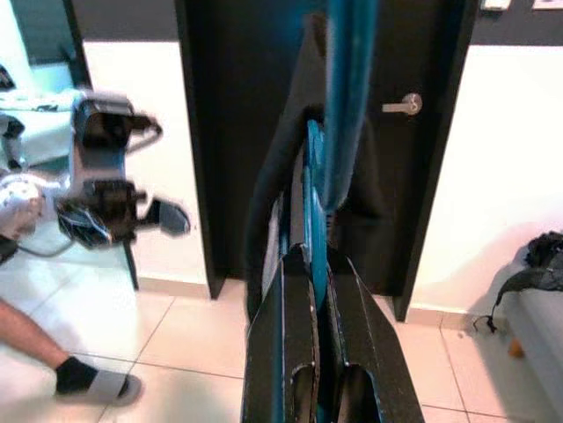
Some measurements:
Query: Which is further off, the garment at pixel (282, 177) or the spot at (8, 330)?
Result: the spot at (8, 330)
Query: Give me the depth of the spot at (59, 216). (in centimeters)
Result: Estimated at 31.4 cm.
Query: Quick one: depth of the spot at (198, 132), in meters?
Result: Somewhere near 1.099 m.
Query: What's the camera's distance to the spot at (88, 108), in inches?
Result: The camera is 12.1 in from the spot at (88, 108).
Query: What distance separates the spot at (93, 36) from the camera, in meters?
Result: The depth is 0.972 m.
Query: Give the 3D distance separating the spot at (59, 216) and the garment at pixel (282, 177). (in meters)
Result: Somewhere around 0.272 m.
